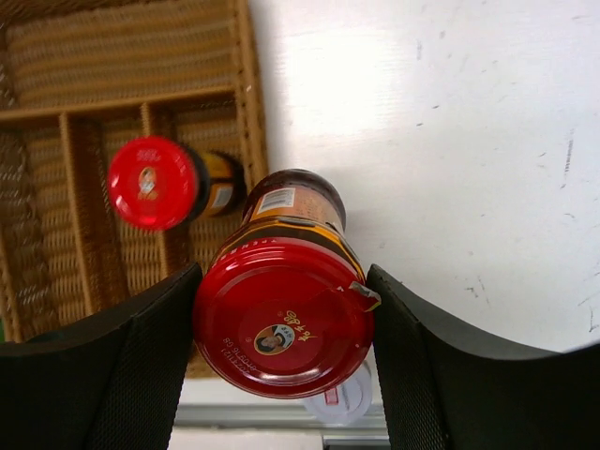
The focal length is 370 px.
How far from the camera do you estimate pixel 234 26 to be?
309 millimetres

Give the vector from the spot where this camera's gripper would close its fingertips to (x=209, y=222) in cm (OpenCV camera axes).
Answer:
(-9.1, -2.5, 24.7)

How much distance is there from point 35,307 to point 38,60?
0.270 meters

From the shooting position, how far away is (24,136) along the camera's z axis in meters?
0.399

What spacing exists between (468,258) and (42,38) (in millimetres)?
502

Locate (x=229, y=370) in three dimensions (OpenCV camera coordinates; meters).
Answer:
(-0.025, 0.049, 0.127)

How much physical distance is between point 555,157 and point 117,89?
1.462ft

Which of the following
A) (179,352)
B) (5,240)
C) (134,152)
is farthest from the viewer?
(5,240)

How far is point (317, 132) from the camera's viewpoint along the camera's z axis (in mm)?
372

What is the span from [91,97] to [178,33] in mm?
118

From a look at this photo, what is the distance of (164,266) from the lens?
35.1cm

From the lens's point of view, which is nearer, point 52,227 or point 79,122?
point 79,122

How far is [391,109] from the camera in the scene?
360mm

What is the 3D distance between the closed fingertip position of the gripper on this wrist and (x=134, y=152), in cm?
16.5

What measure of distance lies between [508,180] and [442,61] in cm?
13.2

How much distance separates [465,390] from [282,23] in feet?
1.251

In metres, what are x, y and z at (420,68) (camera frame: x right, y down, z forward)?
(0.116, -0.156, 0.351)

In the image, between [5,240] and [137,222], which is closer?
[137,222]

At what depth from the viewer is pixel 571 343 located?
37.0 centimetres

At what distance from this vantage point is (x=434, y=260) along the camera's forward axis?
1.233ft

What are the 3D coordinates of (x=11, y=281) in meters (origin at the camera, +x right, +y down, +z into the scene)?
(-0.304, 0.054, 0.382)

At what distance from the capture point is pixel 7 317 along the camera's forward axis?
1.250 ft

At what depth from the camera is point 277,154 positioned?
38.1 centimetres

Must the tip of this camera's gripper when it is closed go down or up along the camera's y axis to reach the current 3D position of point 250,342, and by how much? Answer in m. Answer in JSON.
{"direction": "down", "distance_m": 0.021}

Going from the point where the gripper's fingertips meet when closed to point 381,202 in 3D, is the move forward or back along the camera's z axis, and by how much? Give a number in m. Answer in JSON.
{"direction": "forward", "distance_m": 0.225}

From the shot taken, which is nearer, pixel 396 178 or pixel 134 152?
pixel 134 152

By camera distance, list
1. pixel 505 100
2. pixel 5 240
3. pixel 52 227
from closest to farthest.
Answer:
1. pixel 505 100
2. pixel 5 240
3. pixel 52 227
